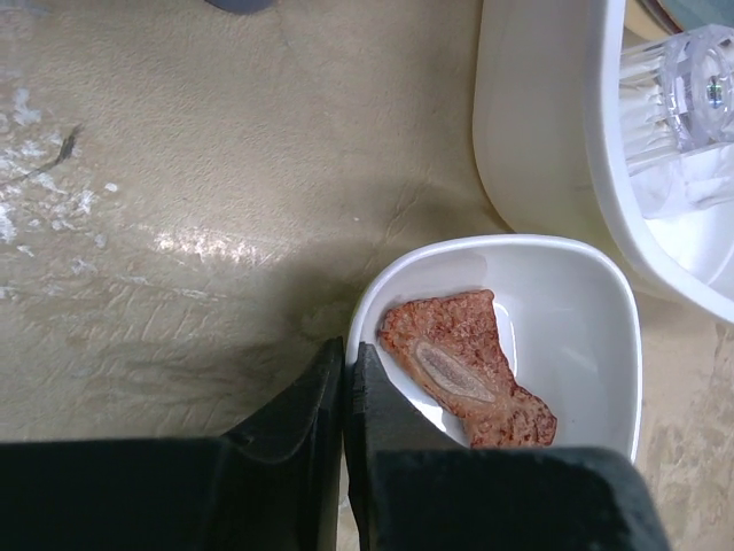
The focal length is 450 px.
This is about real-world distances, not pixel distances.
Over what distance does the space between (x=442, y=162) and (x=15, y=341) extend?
16.3cm

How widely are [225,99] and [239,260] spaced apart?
0.053 meters

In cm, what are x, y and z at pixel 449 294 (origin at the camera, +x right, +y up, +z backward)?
(2.7, -0.6, -16.3)

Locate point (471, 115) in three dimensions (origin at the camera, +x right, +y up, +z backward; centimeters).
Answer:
(4.5, 7.5, -20.4)

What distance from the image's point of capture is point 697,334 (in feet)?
1.067

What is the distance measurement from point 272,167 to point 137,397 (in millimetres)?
86

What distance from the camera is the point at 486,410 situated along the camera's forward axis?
163 mm

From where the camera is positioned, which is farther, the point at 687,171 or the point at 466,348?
the point at 687,171

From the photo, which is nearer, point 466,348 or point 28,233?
point 28,233

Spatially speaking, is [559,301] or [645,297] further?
[645,297]

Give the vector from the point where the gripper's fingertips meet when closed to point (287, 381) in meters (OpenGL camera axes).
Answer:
(-0.023, -0.012, -0.013)

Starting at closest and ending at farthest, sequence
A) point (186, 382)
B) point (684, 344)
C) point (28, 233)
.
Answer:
point (28, 233) → point (186, 382) → point (684, 344)

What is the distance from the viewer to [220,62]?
14.6 cm

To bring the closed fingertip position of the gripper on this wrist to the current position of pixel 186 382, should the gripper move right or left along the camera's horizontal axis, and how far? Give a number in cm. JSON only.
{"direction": "left", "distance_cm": 5.2}

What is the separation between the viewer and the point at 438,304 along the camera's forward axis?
0.160 meters

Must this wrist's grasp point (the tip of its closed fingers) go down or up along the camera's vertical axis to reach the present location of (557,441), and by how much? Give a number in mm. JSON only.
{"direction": "down", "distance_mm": 36}

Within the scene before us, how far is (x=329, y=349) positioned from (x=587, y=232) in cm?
9.5

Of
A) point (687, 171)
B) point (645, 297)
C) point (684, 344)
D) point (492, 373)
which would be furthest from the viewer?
point (684, 344)

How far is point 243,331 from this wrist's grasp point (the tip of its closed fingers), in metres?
0.037

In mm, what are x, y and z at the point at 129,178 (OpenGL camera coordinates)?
(-74, 30, -133)

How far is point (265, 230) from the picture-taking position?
155 millimetres

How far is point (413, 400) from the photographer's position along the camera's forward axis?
16.3 centimetres

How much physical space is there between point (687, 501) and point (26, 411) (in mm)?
402

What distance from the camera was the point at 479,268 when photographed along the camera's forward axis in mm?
151

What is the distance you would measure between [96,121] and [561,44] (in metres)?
0.142

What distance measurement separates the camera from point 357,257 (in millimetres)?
175

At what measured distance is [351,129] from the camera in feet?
0.563
